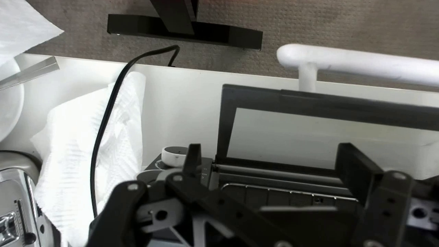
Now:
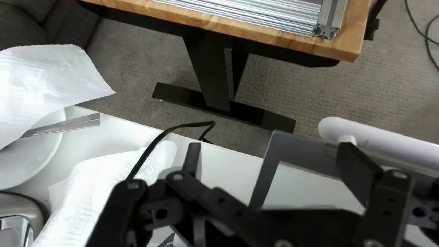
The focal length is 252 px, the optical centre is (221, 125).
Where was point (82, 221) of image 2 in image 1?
[75, 161]
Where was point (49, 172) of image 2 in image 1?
[25, 125]
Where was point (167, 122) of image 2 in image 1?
[131, 56]
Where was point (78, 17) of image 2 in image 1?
out of view
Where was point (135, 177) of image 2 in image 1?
[112, 112]
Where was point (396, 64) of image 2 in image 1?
out of view
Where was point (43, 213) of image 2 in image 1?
[35, 162]
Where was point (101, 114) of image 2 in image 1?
[57, 58]
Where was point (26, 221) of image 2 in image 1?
[21, 171]
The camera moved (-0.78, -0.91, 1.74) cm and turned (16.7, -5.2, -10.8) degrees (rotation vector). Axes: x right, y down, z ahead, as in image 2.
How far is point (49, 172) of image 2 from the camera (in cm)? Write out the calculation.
In image 1: (25, 125)
Lens distortion: small
With the camera's turn undone = (25, 125) rotated by (-16.7, 5.2, 10.8) degrees = (52, 164)
Shift in y = 164 - 172 = -8 px, too small to triangulate
Depth ~ 35.5 cm
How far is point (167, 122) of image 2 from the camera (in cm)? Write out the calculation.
In image 1: (131, 56)
Lens distortion: small
With the camera's turn undone = (131, 56) rotated by (-16.7, 5.2, 10.8) degrees = (166, 119)
Shift in y = 119 - 122 = -3 px, too small to triangulate
Depth ~ 120.6 cm
